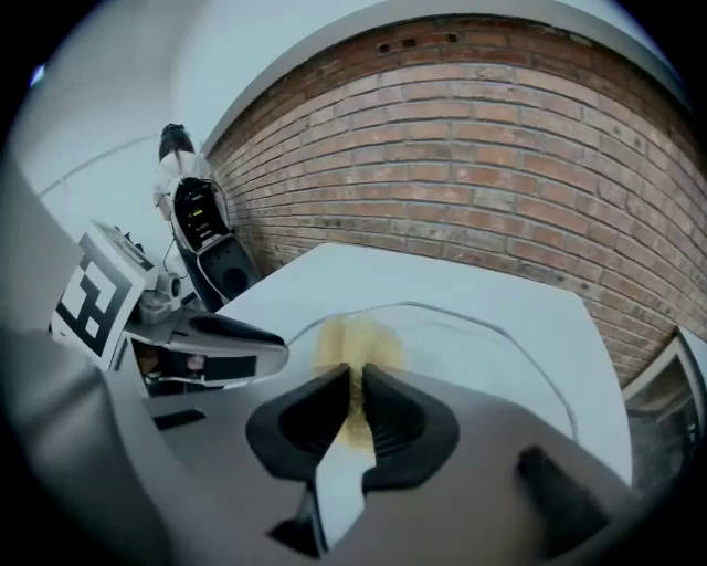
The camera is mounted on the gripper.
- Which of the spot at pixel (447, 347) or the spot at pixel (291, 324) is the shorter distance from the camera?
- the spot at pixel (447, 347)
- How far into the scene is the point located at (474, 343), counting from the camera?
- 21.4 cm
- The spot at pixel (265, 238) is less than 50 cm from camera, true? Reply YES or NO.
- NO
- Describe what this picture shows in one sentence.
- A fisheye view from a gripper shows its black fingers around something yellowish over a white surface, with a brick wall behind and a black-and-white device and other equipment to the left.
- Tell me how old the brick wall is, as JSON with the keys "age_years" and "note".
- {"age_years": null, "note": "The wall's age can't be told from the photo."}
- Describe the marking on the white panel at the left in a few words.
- Blocky black-and-white square marker
